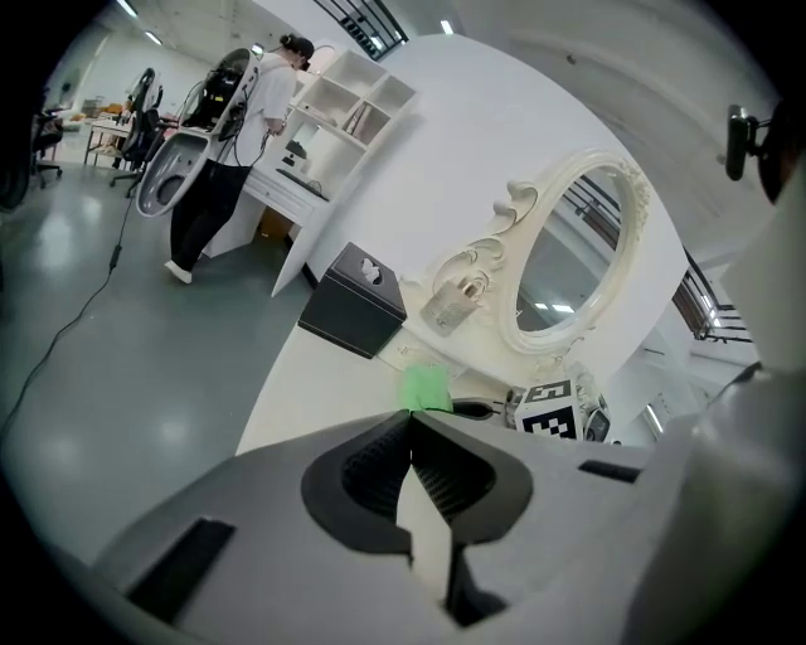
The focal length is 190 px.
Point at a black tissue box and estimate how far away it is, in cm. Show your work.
Position in the image: (357, 314)
Edges: (321, 282), (397, 329)
Size in the image = sqrt((397 - 321)^2 + (329 - 282)^2) = 89 px
Physical size ≈ 11.9 cm
Distance = focal length * physical size / size in the image = 190 * 11.9 / 89 = 25.4 cm
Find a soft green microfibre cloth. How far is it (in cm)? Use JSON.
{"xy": [423, 386], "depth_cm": 26.5}
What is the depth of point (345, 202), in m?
1.484
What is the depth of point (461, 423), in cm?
8.6
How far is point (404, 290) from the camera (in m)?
0.359
